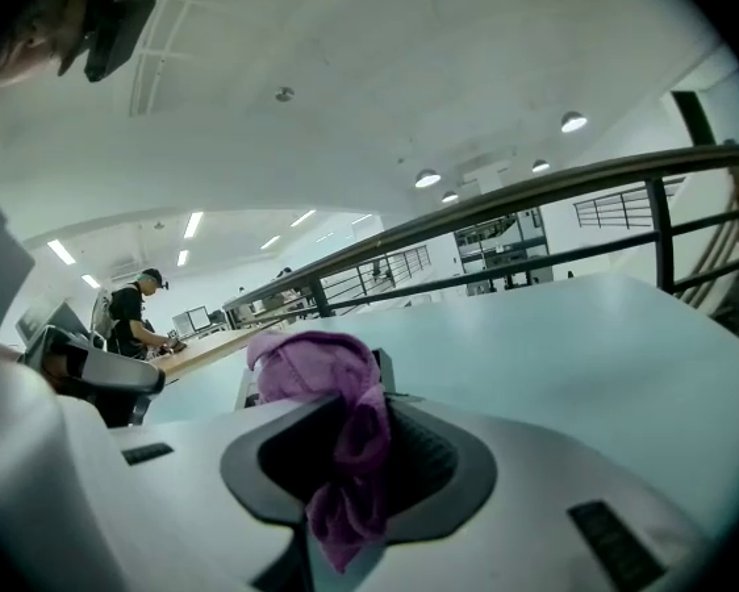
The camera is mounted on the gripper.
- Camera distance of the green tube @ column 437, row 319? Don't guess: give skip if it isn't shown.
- skip
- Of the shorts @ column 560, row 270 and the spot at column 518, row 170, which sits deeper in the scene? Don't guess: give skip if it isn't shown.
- skip
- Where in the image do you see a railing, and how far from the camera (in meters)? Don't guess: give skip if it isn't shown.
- column 530, row 205, 0.4 m
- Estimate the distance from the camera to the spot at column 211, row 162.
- The spot at column 211, row 162 sits about 1.6 m away.
